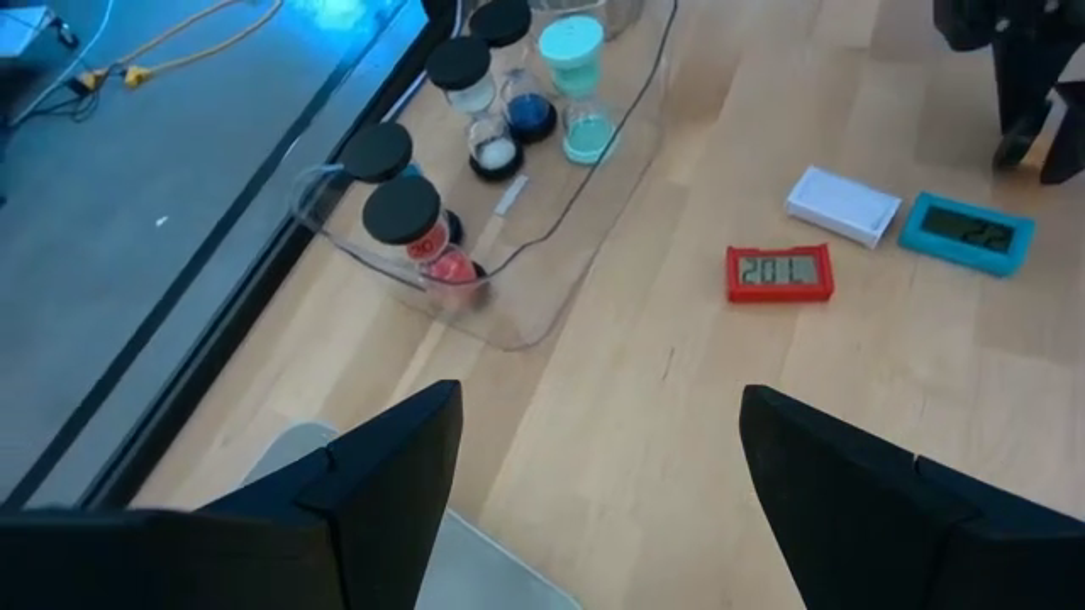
(1) How far does the red clock at [773, 277] lie from the point of view of this shot, in cm? Number only.
Solution: 34.8
(2) Can you tell whether the white block at [838, 204] is broader than 8 centimeters? (Y/N)
Solution: N
(3) How long is the red clock at [773, 277] in actual size, in cm? Number only.
Solution: 6.2
(4) From this vantage point, how far off is the sand timer at [458, 66], in cm? Number only.
Solution: 37.0
(5) Compute the depth of the white block at [838, 204] in camera coordinates. Answer in cm. Number only.
Solution: 35.9
(6) What's the camera's distance to the blue-sand timer at [570, 41], in cm? Number only.
Solution: 36.1
(7) What's the physical length of the white block at [838, 204], in cm? Number only.
Solution: 6.1
